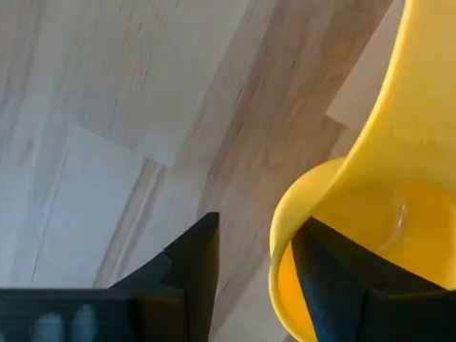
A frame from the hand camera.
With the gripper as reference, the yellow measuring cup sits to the right.
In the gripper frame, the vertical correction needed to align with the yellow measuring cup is 0.3 in up.
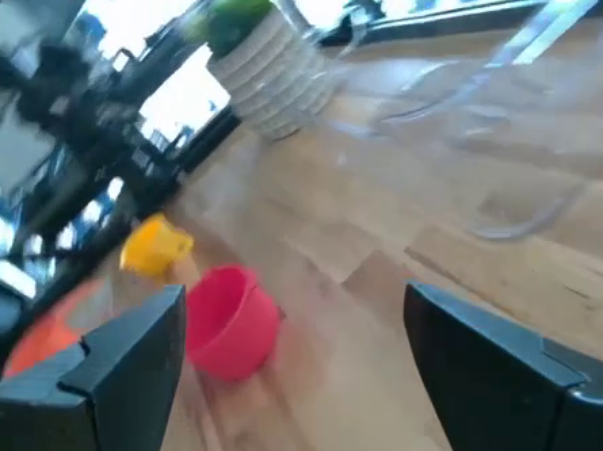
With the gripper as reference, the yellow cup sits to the left.
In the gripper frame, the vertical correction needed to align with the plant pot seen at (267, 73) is 1.6 in up.
